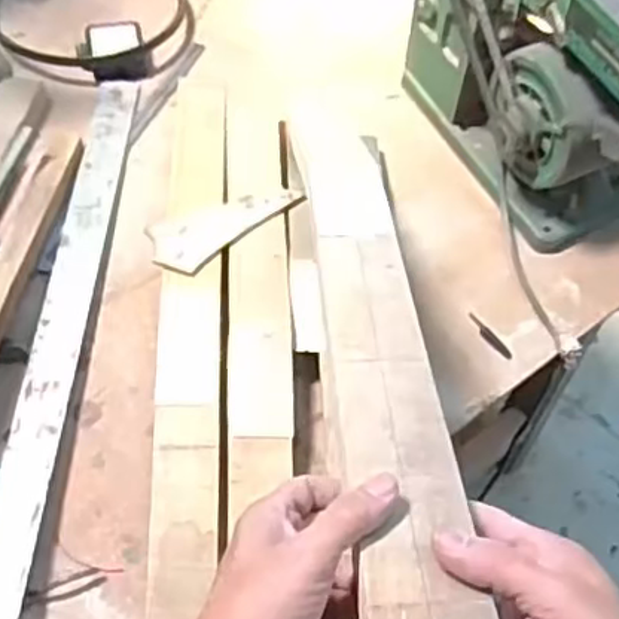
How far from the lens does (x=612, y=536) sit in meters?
1.510

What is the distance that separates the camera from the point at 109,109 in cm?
105.0

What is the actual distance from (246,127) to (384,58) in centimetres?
21.3

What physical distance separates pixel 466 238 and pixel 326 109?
0.761 feet

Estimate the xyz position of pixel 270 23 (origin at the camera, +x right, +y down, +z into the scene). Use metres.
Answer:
(-0.046, -0.353, 1.137)

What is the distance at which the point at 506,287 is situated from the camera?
935 mm

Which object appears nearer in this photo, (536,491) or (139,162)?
(139,162)

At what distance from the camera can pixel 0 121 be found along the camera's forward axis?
101.5cm

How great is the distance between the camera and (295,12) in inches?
45.29

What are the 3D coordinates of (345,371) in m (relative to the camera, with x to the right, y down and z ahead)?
(0.023, 0.038, 0.519)

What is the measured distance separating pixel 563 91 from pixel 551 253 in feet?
0.609

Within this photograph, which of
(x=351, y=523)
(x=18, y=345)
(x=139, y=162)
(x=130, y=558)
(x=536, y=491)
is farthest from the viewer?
(x=536, y=491)

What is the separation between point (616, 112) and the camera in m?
0.827

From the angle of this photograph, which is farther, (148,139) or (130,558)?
(148,139)

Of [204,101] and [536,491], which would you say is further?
[536,491]

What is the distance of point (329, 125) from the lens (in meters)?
1.025

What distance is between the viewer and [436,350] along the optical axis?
902 mm

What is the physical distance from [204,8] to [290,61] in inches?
5.59

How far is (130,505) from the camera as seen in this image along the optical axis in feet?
2.598

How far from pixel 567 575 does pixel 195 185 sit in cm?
66.8

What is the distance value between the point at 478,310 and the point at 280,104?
0.345 meters

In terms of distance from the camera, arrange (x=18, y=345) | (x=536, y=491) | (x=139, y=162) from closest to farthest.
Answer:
(x=18, y=345) → (x=139, y=162) → (x=536, y=491)

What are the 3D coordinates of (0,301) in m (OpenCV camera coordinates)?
(-0.296, -0.005, 0.854)
